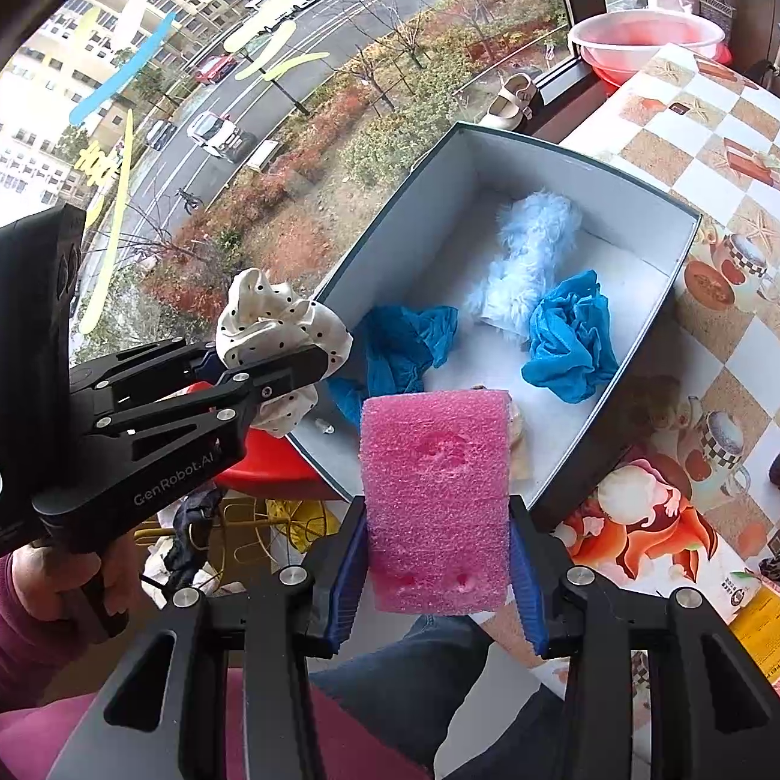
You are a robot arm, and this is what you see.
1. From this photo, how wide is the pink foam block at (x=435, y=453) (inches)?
1.6 inches
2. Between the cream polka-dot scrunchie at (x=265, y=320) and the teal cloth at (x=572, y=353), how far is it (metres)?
0.173 metres
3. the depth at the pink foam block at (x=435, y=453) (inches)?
4.1 inches
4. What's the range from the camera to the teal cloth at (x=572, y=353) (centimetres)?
21.5 centimetres
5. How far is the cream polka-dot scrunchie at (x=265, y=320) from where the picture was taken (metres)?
0.153 metres
